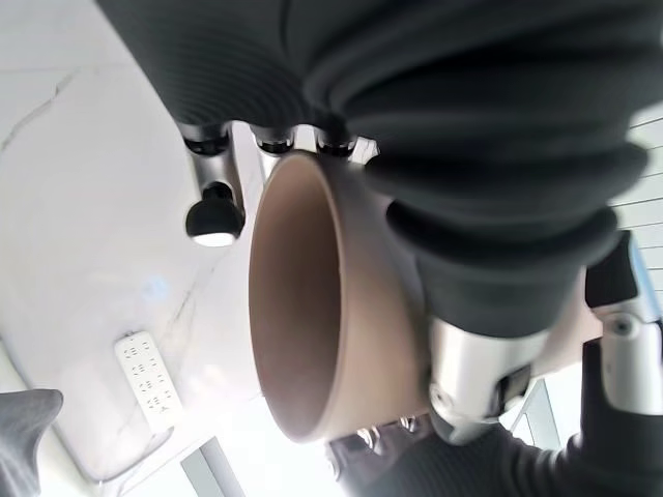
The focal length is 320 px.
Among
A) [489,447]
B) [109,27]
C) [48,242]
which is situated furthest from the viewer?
[109,27]

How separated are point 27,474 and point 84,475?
30.4cm

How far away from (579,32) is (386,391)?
0.09 m

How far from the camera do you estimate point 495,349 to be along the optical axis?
7.5cm

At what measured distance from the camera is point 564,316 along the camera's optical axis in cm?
11.1

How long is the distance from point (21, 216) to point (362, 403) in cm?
76.3

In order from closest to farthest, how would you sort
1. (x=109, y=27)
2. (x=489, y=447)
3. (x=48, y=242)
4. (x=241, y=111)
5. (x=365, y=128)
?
(x=365, y=128) → (x=241, y=111) → (x=489, y=447) → (x=48, y=242) → (x=109, y=27)

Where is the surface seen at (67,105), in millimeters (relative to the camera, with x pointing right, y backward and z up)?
(-525, -626, 322)

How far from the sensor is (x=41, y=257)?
591 millimetres

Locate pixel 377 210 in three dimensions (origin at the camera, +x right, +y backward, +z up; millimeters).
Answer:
(12, -94, 17)

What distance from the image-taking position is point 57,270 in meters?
0.60

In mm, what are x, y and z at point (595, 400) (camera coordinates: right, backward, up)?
(89, -110, -45)

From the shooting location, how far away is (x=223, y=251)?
78.5cm

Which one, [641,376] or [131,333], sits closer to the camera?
[641,376]

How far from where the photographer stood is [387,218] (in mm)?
74

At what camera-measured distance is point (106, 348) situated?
640mm

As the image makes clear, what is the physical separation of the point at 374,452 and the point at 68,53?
89.5 centimetres

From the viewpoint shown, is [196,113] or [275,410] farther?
[275,410]

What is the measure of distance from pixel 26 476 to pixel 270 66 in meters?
0.53

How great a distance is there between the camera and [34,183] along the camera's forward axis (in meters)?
0.59

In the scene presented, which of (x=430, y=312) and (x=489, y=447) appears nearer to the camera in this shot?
(x=430, y=312)

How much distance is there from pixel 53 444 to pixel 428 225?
0.76 metres

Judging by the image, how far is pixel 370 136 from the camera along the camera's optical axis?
0.06m
